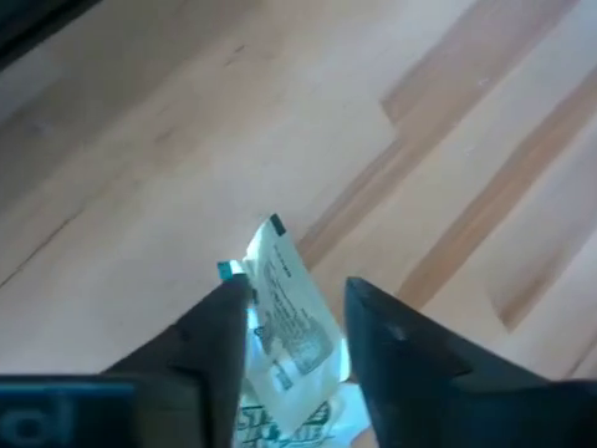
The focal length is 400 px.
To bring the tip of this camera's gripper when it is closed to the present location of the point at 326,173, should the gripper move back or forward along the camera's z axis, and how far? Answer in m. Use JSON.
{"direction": "forward", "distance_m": 0.021}

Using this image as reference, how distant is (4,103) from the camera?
0.091m

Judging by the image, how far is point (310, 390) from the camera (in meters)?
0.126

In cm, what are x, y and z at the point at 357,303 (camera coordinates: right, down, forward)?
(1.4, 1.9, 9.9)

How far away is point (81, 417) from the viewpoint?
3.4 cm

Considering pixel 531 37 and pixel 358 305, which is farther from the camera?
pixel 531 37

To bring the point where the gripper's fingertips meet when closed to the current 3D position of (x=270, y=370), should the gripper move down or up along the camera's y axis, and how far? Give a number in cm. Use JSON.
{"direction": "down", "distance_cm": 2.4}

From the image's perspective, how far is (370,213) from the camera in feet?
0.456

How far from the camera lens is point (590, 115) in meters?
0.183

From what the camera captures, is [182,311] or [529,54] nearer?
[182,311]

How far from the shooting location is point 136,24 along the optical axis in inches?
4.02

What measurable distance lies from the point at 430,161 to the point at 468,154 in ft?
0.059

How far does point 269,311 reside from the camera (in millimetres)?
120

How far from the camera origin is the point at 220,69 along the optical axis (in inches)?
4.45

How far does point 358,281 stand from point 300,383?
0.041m

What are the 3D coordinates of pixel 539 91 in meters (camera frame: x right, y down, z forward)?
(0.095, -0.053, 0.168)

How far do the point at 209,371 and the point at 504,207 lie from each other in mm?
144

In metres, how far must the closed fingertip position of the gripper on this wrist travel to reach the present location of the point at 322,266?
0.025

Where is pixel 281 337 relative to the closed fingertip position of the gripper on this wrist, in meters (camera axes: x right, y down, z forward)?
(-0.006, 0.014, 0.012)

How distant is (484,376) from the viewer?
60 millimetres

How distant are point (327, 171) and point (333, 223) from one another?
0.017m

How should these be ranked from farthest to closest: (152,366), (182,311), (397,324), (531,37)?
(531,37), (182,311), (397,324), (152,366)

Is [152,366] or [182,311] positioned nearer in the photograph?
[152,366]

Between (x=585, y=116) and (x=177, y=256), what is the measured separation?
0.179 metres

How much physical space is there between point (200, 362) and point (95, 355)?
0.062 metres

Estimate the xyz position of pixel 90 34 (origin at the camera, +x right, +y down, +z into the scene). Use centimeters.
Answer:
(-5.3, -4.8, 9.8)

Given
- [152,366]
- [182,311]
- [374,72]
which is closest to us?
[152,366]
